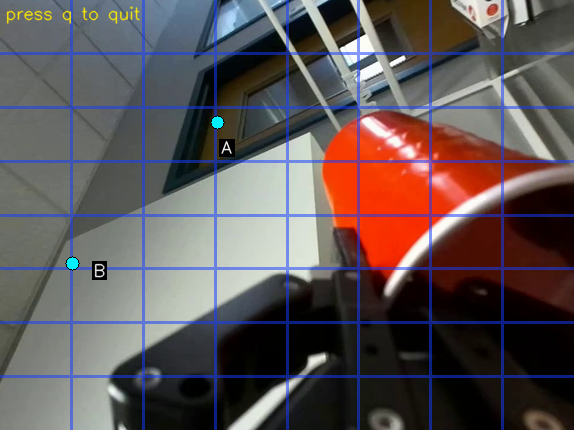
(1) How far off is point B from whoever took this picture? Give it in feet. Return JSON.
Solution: {"answer_ft": 4.0}
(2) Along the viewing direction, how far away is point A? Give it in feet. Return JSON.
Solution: {"answer_ft": 7.3}
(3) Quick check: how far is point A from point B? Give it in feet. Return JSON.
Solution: {"answer_ft": 3.9}
